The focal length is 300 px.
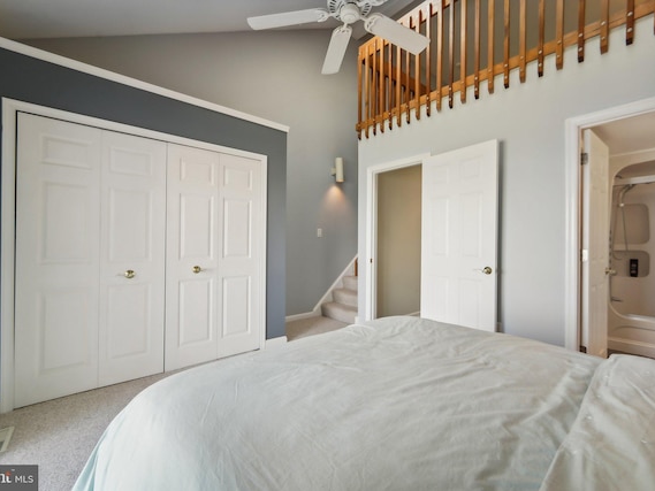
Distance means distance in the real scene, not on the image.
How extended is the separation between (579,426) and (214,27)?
4.39m

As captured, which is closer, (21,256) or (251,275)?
(21,256)

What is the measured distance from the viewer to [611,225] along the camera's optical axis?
13.2 ft

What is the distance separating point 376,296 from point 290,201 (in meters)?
1.85

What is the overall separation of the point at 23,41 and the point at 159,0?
4.15 ft

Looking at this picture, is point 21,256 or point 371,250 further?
point 371,250

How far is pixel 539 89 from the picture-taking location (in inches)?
91.4

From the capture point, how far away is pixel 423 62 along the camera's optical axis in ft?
14.8

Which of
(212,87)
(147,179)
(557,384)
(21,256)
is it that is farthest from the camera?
(212,87)

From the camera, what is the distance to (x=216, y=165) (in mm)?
2819

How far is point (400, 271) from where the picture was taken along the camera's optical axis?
4134 mm

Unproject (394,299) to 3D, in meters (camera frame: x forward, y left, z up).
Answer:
(4.05, -0.89, -0.72)

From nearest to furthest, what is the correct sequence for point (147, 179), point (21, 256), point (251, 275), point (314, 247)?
point (21, 256), point (147, 179), point (251, 275), point (314, 247)

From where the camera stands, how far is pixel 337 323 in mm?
4192

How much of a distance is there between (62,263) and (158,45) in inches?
103

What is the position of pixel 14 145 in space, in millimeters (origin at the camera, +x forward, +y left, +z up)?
(1918, 1983, 634)

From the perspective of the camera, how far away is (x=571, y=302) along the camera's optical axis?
2.16 meters

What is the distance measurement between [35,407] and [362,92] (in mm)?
4222

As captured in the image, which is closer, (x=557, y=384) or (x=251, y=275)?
(x=557, y=384)

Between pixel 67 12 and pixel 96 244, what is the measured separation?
1878mm

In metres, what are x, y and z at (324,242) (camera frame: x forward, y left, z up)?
(4.79, 0.05, 0.05)

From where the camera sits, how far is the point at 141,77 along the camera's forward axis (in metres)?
3.22

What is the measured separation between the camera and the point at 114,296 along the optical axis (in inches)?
90.4
